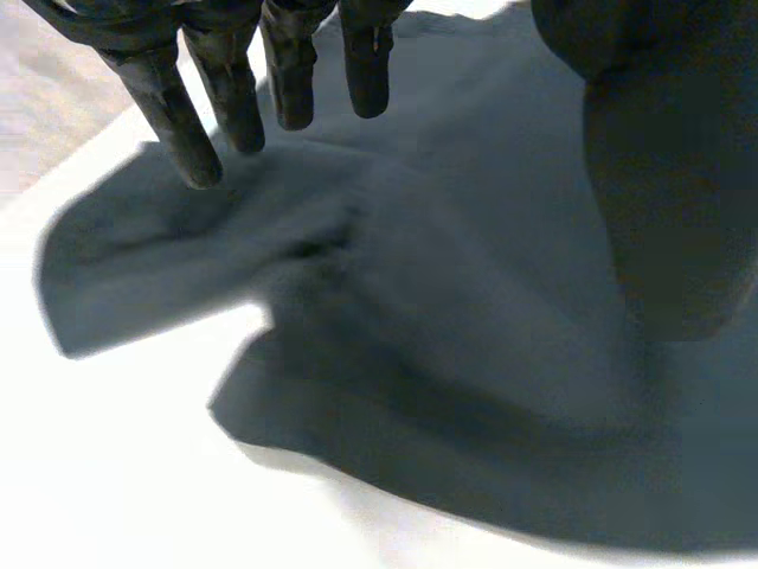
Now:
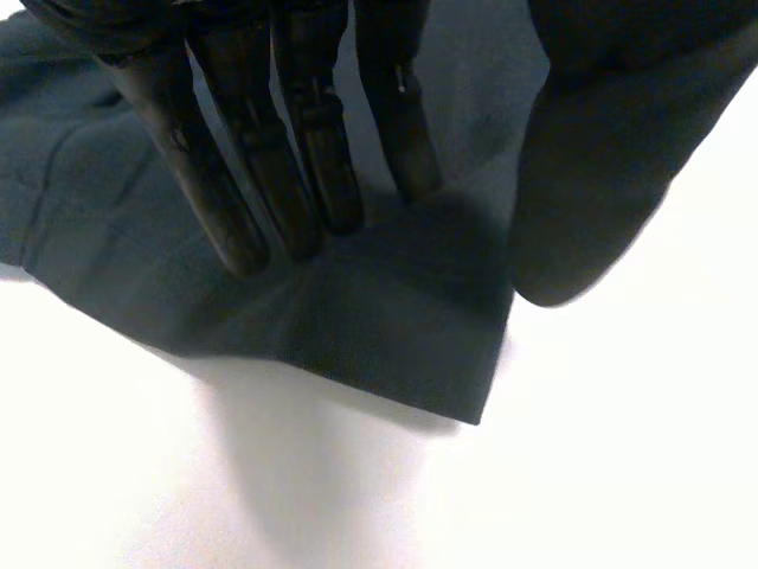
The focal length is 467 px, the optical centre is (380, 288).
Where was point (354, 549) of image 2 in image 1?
out of view
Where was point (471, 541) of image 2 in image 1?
out of view
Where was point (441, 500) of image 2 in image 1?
out of view
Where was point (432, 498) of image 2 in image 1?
out of view
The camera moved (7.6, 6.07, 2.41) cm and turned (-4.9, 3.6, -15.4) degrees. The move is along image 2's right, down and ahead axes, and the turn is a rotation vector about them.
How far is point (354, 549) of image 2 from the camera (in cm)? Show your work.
Match in image 1: out of view, so can't triangulate
Depth by eye ≈ 19.7 cm
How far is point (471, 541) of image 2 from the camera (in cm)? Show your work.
Match in image 1: out of view, so can't triangulate
Depth by eye ≈ 19.8 cm
